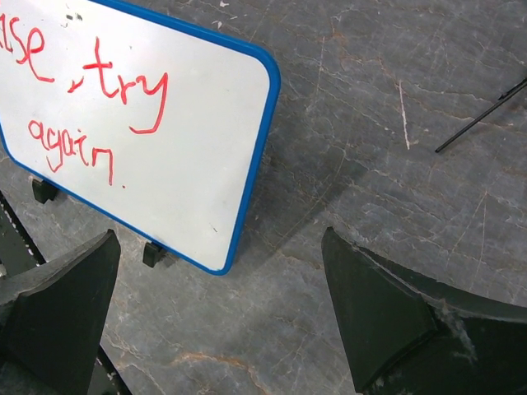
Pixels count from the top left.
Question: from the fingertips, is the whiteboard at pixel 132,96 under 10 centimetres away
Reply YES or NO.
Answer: NO

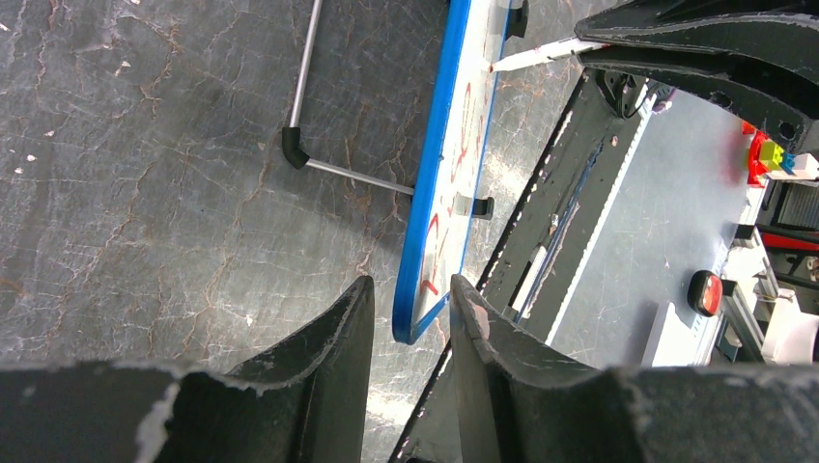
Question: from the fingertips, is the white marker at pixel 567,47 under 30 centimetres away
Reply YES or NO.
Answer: YES

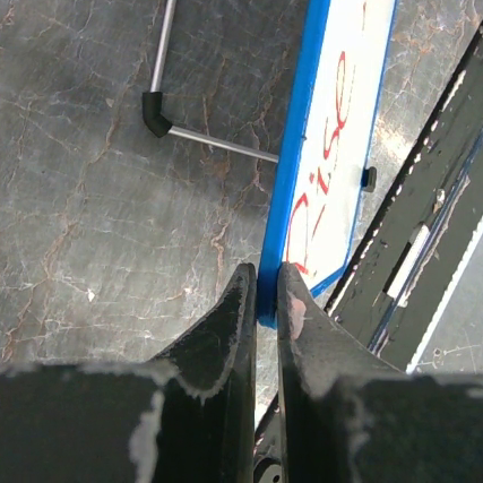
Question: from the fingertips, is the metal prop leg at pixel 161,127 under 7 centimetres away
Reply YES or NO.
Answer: NO

